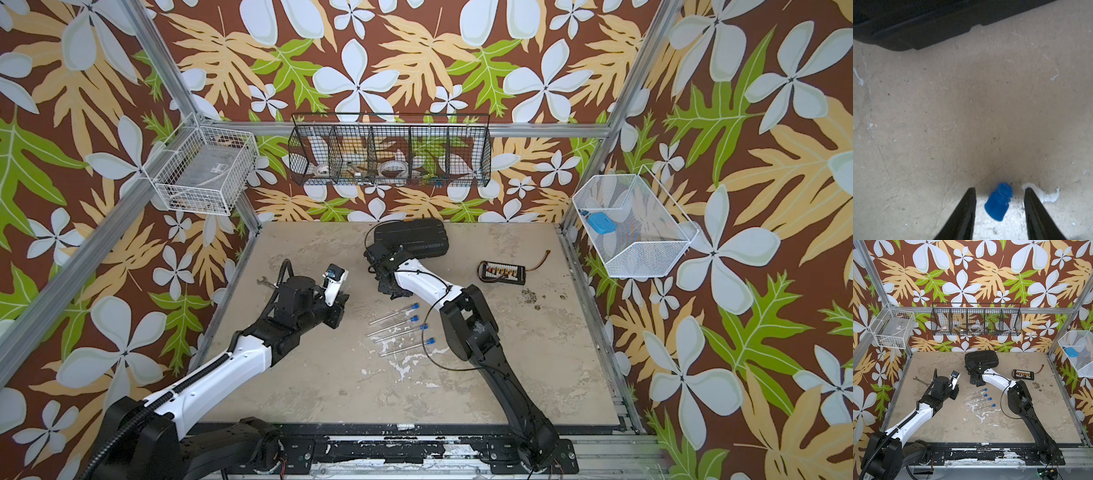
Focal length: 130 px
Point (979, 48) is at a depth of 107 mm.
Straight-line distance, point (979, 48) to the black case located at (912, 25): 45 mm.
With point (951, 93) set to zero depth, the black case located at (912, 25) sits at -30 mm.
